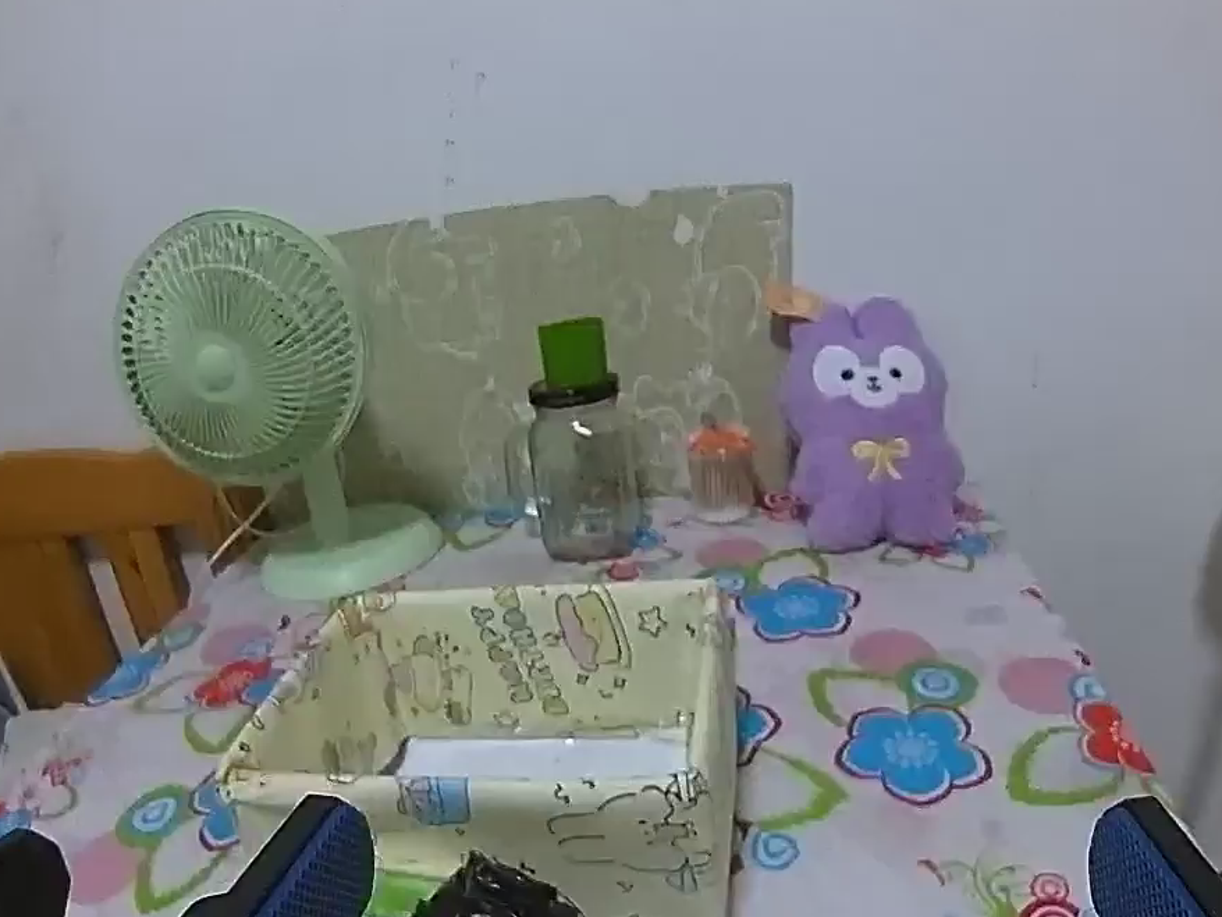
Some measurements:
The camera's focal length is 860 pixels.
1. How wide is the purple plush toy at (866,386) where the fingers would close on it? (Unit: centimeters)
12 centimeters.
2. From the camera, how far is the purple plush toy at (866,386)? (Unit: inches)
26 inches.
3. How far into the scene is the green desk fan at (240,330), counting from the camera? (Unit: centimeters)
51 centimeters.
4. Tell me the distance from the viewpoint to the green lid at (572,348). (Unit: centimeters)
62 centimeters.
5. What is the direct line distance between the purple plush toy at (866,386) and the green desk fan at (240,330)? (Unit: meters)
0.47 meters.
